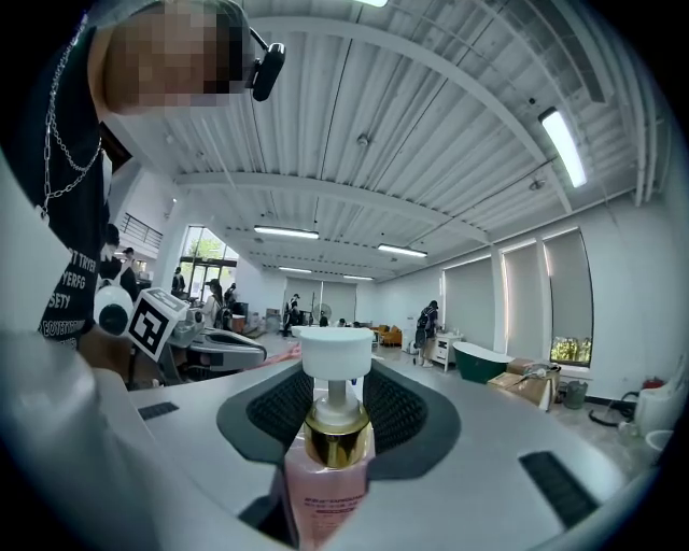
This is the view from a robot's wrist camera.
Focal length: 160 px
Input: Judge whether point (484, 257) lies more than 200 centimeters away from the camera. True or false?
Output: True.
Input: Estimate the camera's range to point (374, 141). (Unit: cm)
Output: 132.3 centimeters.
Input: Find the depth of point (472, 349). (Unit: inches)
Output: 101.2 inches.
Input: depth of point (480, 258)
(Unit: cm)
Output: 307.2 centimeters.
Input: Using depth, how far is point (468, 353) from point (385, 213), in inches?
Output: 117.9 inches.
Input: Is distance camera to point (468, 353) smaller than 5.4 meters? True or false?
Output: True.
